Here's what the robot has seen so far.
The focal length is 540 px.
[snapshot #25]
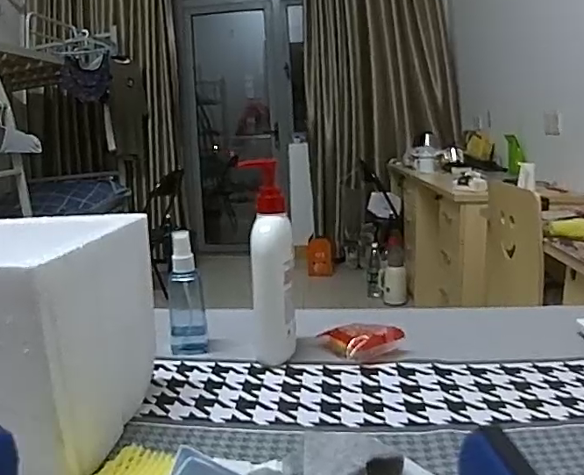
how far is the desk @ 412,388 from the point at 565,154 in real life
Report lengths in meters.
roughly 2.0 m

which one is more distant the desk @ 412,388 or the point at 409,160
the point at 409,160

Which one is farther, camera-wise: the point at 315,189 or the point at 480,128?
the point at 315,189

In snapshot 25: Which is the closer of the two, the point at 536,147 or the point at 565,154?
the point at 565,154

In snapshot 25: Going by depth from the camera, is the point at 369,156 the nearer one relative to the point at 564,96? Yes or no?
no

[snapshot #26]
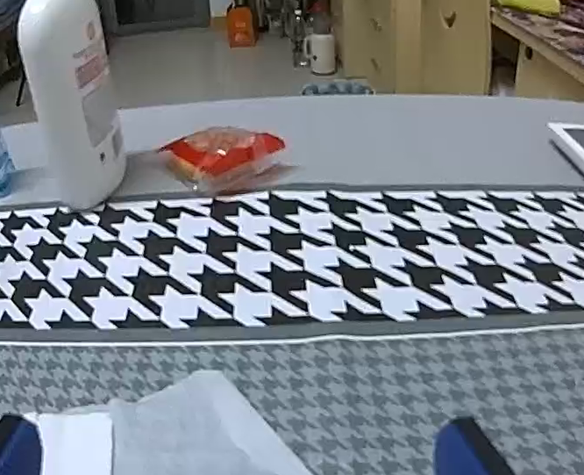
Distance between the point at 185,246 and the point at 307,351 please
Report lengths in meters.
roughly 0.1 m

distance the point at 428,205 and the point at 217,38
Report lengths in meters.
roughly 3.4 m

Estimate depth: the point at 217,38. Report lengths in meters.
roughly 3.4 m

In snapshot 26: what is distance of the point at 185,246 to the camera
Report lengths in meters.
roughly 0.3 m

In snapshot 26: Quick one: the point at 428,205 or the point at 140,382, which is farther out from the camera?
the point at 428,205

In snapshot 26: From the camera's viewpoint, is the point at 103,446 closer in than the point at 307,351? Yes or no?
yes

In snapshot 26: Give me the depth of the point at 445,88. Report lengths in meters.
roughly 1.2 m

